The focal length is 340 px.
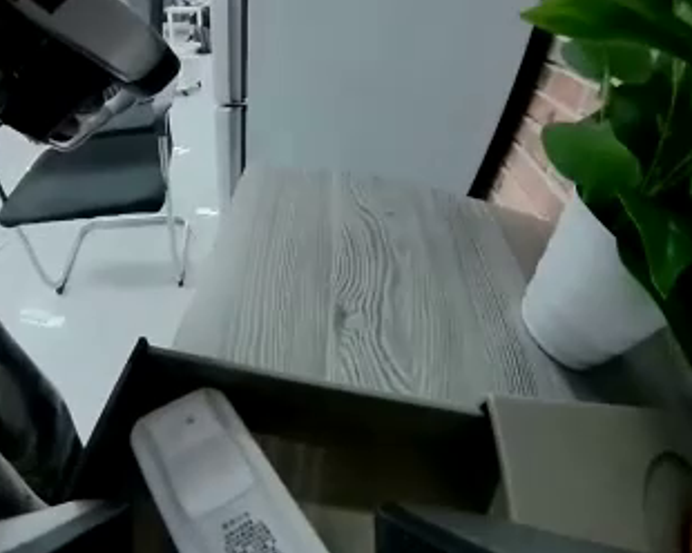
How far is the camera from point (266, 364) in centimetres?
18.0

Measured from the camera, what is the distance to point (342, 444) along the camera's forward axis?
14.9 cm

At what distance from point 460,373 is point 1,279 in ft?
5.773

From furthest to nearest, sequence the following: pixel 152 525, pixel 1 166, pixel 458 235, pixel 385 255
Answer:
pixel 1 166 > pixel 458 235 > pixel 385 255 > pixel 152 525

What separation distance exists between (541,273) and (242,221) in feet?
0.769

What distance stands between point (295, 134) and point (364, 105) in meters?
0.145

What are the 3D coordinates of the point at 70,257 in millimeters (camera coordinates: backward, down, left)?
(-1163, -139, 1176)

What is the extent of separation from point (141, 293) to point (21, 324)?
0.514 meters

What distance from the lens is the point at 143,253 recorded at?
50.86 inches

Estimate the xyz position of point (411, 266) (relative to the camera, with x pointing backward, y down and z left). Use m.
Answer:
(-0.279, -0.008, -0.052)

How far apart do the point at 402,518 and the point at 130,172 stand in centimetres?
109.1

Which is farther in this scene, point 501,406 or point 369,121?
point 369,121

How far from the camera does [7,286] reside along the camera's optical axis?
38.85 inches

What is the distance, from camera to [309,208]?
1.025 feet

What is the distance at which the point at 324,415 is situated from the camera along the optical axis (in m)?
0.144

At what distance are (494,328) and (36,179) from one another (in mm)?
1249

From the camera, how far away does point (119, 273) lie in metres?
1.180

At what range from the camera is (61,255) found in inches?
45.92

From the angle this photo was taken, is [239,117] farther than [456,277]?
Yes

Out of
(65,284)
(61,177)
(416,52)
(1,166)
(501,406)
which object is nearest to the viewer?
(501,406)

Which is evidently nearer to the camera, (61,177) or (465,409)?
(465,409)

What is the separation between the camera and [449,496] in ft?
0.473

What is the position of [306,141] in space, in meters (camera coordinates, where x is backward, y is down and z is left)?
(-0.695, -0.279, 0.070)
